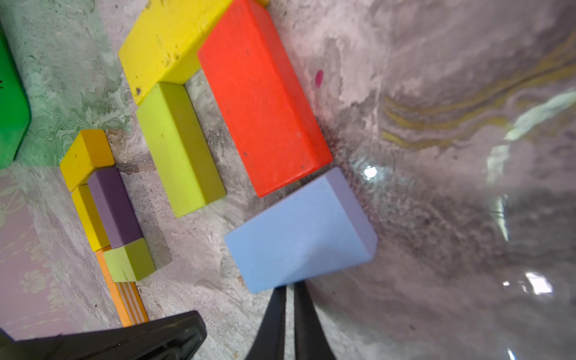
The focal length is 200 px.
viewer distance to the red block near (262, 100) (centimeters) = 7
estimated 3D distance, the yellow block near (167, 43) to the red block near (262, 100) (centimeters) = 6
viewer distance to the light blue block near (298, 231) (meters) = 0.07
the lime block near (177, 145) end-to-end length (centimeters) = 6
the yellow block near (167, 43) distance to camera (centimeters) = 9
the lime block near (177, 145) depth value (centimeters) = 10
